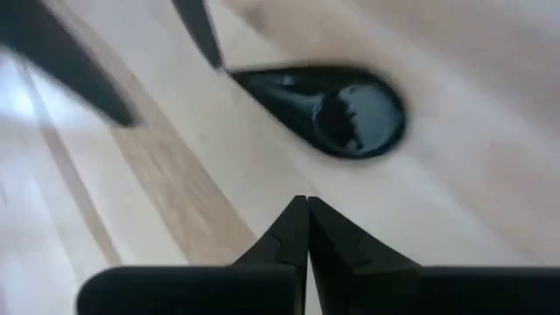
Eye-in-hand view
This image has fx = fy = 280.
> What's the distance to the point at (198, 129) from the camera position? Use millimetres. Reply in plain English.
Relative to the camera, the point at (198, 129) sits at a depth of 194 millimetres.
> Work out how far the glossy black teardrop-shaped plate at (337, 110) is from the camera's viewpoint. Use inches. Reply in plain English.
Along the camera's viewing axis, the glossy black teardrop-shaped plate at (337, 110) is 6.2 inches out.
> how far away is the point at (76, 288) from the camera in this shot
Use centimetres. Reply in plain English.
The camera sees the point at (76, 288) at a depth of 21.0 centimetres.
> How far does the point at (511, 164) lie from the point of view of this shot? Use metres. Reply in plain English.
The point at (511, 164) is at a depth of 0.124 metres.
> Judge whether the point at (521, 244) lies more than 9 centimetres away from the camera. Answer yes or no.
Yes.
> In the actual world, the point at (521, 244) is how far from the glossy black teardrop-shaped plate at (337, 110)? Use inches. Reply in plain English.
Measured in 3D, the distance from the point at (521, 244) to the glossy black teardrop-shaped plate at (337, 110) is 4.0 inches.
